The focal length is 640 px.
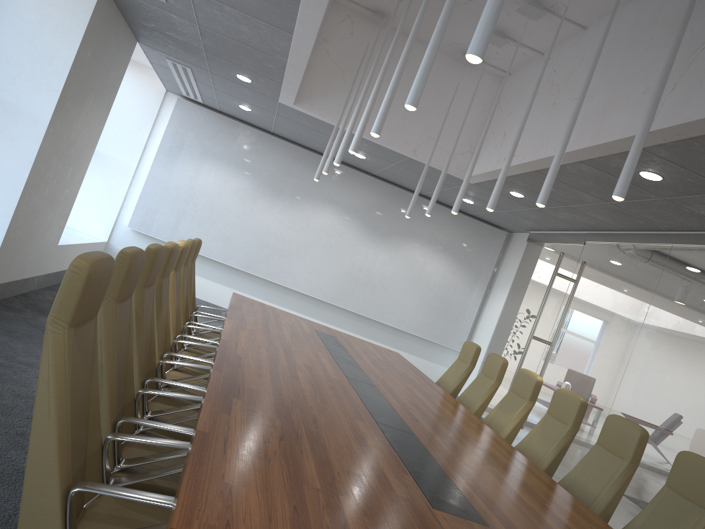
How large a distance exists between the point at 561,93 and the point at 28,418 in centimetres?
582

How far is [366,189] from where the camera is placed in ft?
38.9

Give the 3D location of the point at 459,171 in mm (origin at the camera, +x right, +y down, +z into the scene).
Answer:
(1507, -1309, 9032)

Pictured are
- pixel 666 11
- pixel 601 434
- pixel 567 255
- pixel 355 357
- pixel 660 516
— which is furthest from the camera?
pixel 567 255

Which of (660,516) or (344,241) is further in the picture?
(344,241)

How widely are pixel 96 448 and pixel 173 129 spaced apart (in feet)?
30.9

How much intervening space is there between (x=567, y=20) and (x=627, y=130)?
2163 millimetres

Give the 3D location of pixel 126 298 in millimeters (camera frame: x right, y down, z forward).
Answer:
(-1123, 166, 3168)

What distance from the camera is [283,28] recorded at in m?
5.74

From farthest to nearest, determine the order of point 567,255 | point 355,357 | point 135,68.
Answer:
1. point 135,68
2. point 567,255
3. point 355,357

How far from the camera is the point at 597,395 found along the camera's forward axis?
7.96 metres

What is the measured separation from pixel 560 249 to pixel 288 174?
16.1 ft

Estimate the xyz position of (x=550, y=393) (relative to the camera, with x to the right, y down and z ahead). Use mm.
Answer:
(2781, 1805, 8995)

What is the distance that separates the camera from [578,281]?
30.8 ft

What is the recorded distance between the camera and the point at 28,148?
6.44 meters

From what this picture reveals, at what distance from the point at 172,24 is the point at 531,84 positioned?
4272 millimetres

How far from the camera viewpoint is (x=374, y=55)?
28.7ft

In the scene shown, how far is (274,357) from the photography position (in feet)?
15.2

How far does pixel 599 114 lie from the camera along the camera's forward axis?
5.77m

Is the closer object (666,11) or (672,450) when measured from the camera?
(666,11)

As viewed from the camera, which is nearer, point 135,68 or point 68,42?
point 68,42

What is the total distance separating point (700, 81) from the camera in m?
4.48

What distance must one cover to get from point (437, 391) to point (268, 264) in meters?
6.08
